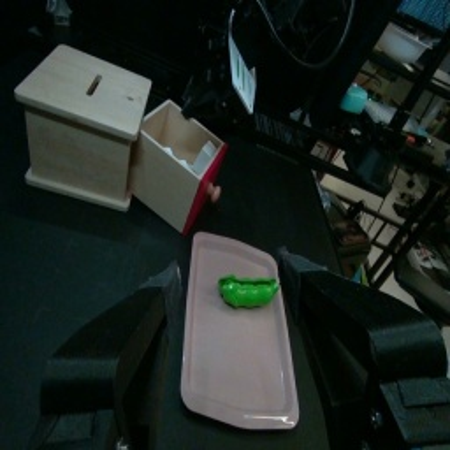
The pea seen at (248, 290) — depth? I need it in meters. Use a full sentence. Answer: The pea seen at (248, 290) has a depth from the camera of 0.391 meters.
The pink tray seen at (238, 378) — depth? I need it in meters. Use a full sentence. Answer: The pink tray seen at (238, 378) has a depth from the camera of 0.347 meters.
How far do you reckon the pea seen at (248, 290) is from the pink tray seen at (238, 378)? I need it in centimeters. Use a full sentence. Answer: The pink tray seen at (238, 378) lies at a distance from the pea seen at (248, 290) of about 8.9 centimeters.
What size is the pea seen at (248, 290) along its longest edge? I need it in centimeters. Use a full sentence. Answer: The true length of the pea seen at (248, 290), not its pixel size, is 8.5 centimeters.
